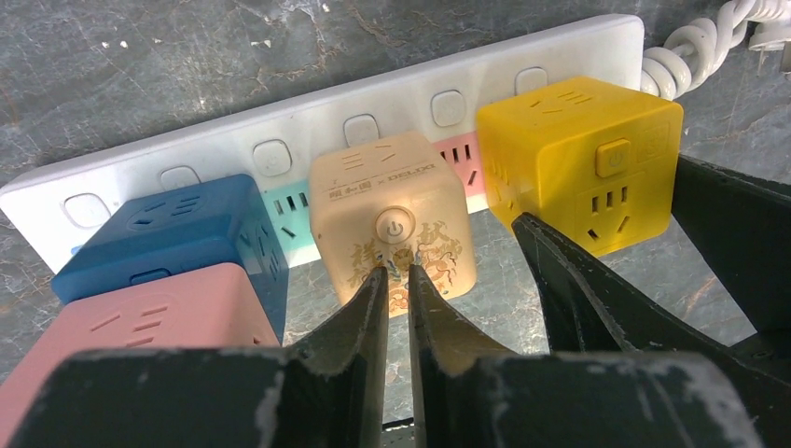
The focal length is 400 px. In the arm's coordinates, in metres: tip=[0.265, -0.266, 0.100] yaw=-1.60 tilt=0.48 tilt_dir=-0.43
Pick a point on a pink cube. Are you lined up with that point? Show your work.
Pink cube: at (196, 308)
Spot straight below the gripper: (364, 190)
Offset right in the image ≈ -0.062 m
Offset up in the image ≈ 0.012 m (as if seen from straight overhead; perspective puts the point's pixel below the landing spot)
Image right, in the arm's axes = (cos(yaw), sin(yaw)) = (cos(-1.60), sin(-1.60)) = (-0.029, -1.000)
Image up, in the arm's axes = (-sin(yaw), cos(yaw)) = (1.000, -0.029)
Move = offset right × image right + offset up × image up = -0.062 × (-0.029, -1.000) + 0.012 × (1.000, -0.029) = (0.014, 0.062) m
New position = tip + move = (0.265, -0.266) + (0.014, 0.062) = (0.279, -0.204) m
Length of the move = √(0.014² + 0.062²) = 0.064 m
Lined up (within 0.02 m)? 0.064 ≥ 0.02, so no
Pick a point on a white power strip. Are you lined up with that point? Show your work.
White power strip: at (262, 142)
Spot straight below the gripper: (364, 190)
Offset right in the image ≈ -0.048 m
Offset up in the image ≈ 0.039 m
Image right, in the arm's axes = (cos(yaw), sin(yaw)) = (cos(-1.60), sin(-1.60)) = (-0.029, -1.000)
Image up, in the arm's axes = (-sin(yaw), cos(yaw)) = (1.000, -0.029)
Move = offset right × image right + offset up × image up = -0.048 × (-0.029, -1.000) + 0.039 × (1.000, -0.029) = (0.040, 0.047) m
New position = tip + move = (0.265, -0.266) + (0.040, 0.047) = (0.305, -0.219) m
Length of the move = √(0.040² + 0.047²) = 0.062 m
Lined up (within 0.02 m)? 0.062 ≥ 0.02, so no
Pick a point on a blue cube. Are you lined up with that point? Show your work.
Blue cube: at (179, 231)
Spot straight below the gripper: (364, 190)
Offset right in the image ≈ -0.074 m
Offset up in the image ≈ 0.021 m (as if seen from straight overhead; perspective puts the point's pixel below the landing spot)
Image right, in the arm's axes = (cos(yaw), sin(yaw)) = (cos(-1.60), sin(-1.60)) = (-0.029, -1.000)
Image up, in the arm's axes = (-sin(yaw), cos(yaw)) = (1.000, -0.029)
Move = offset right × image right + offset up × image up = -0.074 × (-0.029, -1.000) + 0.021 × (1.000, -0.029) = (0.023, 0.073) m
New position = tip + move = (0.265, -0.266) + (0.023, 0.073) = (0.288, -0.193) m
Length of the move = √(0.023² + 0.073²) = 0.077 m
Lined up (within 0.02 m)? 0.077 ≥ 0.02, so no
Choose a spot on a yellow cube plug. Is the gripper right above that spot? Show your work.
Yellow cube plug: at (580, 139)
Spot straight below the gripper: (364, 190)
Offset right in the image ≈ 0.066 m
Offset up in the image ≈ 0.048 m
Image right, in the arm's axes = (cos(yaw), sin(yaw)) = (cos(-1.60), sin(-1.60)) = (-0.029, -1.000)
Image up, in the arm's axes = (-sin(yaw), cos(yaw)) = (1.000, -0.029)
Move = offset right × image right + offset up × image up = 0.066 × (-0.029, -1.000) + 0.048 × (1.000, -0.029) = (0.046, -0.067) m
New position = tip + move = (0.265, -0.266) + (0.046, -0.067) = (0.311, -0.333) m
Length of the move = √(0.046² + (-0.067)²) = 0.081 m
Lined up (within 0.02 m)? 0.081 ≥ 0.02, so no
